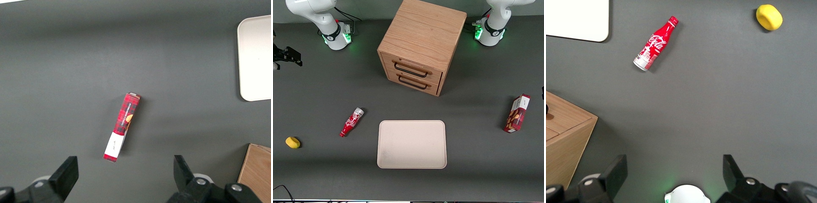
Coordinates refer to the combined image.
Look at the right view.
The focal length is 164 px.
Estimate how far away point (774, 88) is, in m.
0.561
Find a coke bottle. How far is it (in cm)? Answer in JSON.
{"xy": [654, 44], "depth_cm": 49.0}
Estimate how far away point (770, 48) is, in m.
0.531
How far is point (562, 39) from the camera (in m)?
0.542
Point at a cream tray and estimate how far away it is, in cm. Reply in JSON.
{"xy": [575, 19], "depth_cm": 52.4}
